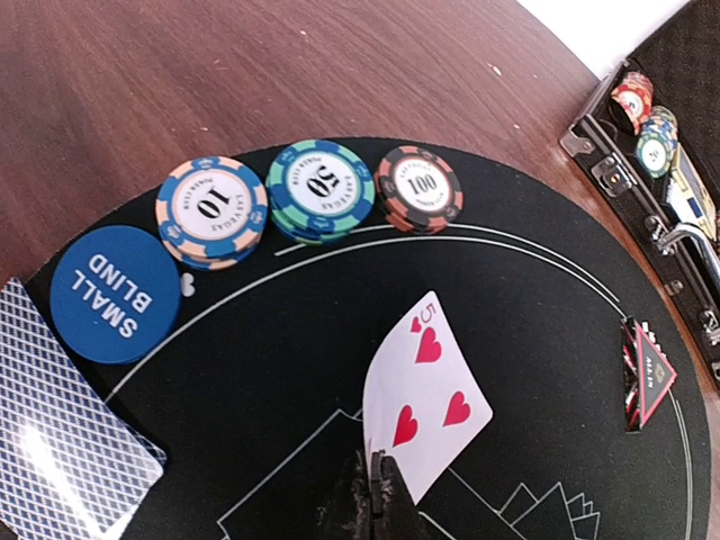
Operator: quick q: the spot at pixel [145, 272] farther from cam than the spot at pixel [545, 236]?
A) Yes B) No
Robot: B
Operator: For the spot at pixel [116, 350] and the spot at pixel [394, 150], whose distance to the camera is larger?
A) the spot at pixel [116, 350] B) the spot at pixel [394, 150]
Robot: B
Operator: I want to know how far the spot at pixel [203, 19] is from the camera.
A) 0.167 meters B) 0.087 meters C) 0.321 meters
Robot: A
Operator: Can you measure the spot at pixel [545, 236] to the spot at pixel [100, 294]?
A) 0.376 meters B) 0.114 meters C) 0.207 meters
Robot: C
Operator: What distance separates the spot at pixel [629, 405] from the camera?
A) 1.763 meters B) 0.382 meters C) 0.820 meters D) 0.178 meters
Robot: D
